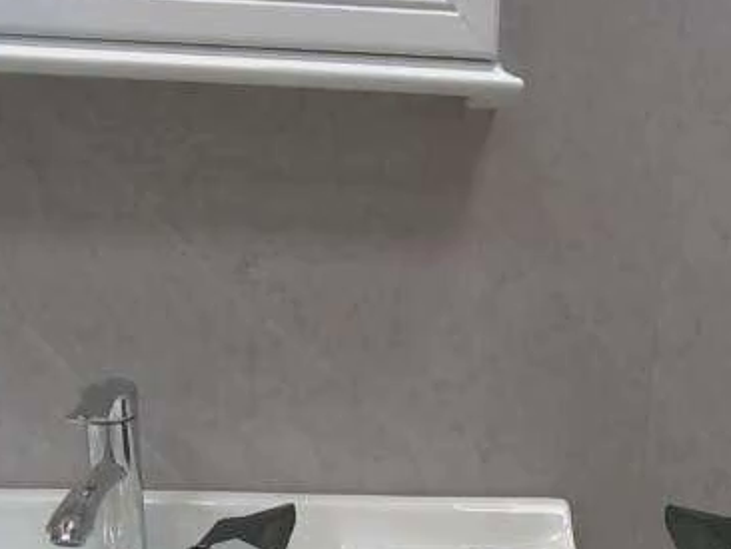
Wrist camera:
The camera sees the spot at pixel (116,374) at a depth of 741 mm.
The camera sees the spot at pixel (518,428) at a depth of 741 mm.
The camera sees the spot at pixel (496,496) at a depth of 748 mm.
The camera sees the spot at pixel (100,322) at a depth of 736 mm.
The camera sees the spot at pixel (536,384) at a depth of 736 mm.
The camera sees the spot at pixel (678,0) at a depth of 693 mm.
